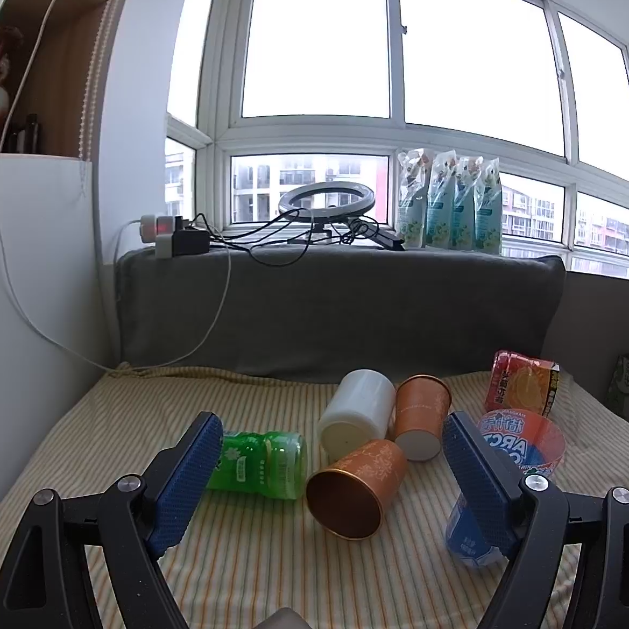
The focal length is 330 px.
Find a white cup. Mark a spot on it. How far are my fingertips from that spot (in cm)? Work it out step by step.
Where the fingertips would meet: at (332, 413), depth ≈ 13.1 cm
White cup: at (358, 411), depth ≈ 32.4 cm
Forward = object depth - fingertip depth = 32.4 - 13.1 = 19.3 cm
Right of the fingertips ≈ 2.5 cm
Down from the fingertips ≈ 5.0 cm
Straight-line distance = sqrt(forward^2 + right^2 + down^2) = sqrt(19.3^2 + 2.5^2 + 5.0^2) = 20.1 cm
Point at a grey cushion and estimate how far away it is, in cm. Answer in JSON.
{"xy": [322, 317], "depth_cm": 53.5}
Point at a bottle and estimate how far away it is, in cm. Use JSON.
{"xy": [256, 463], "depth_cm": 26.8}
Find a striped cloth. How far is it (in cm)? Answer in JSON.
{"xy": [391, 594], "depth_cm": 18.8}
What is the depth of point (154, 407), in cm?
41.4
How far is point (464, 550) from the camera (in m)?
0.199
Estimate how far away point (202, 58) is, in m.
0.929
